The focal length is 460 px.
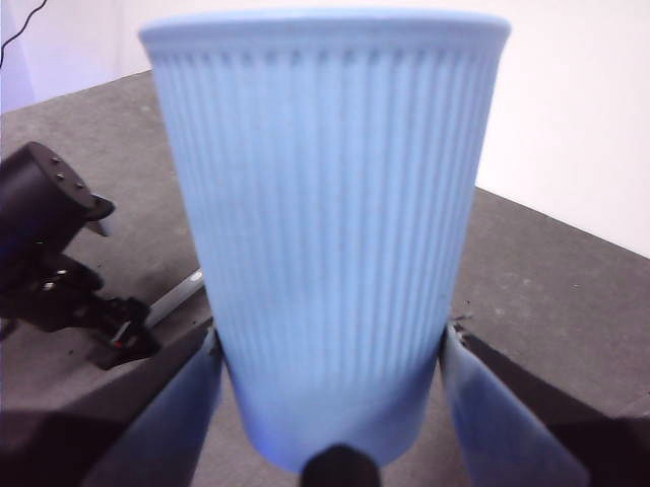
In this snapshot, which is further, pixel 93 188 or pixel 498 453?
pixel 93 188

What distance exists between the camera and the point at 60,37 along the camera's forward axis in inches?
43.18

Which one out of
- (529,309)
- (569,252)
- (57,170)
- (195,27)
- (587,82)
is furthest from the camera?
(569,252)

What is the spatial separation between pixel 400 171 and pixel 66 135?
81.9 centimetres

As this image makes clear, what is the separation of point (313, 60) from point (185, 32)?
0.020 m

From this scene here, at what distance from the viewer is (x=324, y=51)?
0.211 feet

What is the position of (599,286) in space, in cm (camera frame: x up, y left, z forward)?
(-6.3, -37.4, 64.5)

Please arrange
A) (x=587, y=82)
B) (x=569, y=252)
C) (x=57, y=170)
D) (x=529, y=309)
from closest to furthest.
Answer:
1. (x=57, y=170)
2. (x=529, y=309)
3. (x=587, y=82)
4. (x=569, y=252)

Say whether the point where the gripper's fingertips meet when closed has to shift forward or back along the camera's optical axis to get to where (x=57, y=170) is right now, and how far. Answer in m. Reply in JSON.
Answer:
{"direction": "forward", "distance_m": 0.198}

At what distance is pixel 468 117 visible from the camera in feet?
0.260

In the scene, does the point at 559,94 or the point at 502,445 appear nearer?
the point at 502,445

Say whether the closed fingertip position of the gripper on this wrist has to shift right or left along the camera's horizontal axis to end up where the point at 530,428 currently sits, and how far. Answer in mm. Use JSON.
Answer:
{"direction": "right", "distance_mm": 36}

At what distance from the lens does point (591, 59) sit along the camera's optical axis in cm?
61.9

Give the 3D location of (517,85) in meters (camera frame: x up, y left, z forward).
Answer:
(0.234, -0.276, 0.688)

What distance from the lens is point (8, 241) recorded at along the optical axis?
308 millimetres

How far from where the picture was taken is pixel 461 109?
77mm

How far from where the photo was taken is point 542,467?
3.15 inches

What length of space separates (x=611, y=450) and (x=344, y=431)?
0.060 m

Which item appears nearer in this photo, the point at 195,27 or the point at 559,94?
the point at 195,27

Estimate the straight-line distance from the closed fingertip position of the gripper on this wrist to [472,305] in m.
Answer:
0.486

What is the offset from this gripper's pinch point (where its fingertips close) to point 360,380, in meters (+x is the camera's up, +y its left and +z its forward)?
(-0.005, -0.006, -0.033)

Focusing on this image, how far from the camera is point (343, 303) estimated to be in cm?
8.9

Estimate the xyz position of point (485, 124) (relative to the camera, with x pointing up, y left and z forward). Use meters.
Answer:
(0.023, -0.029, 0.088)

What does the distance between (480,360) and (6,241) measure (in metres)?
0.325

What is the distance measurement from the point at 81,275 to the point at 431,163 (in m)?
0.373

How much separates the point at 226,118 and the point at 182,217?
59.6cm

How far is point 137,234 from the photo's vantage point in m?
0.596
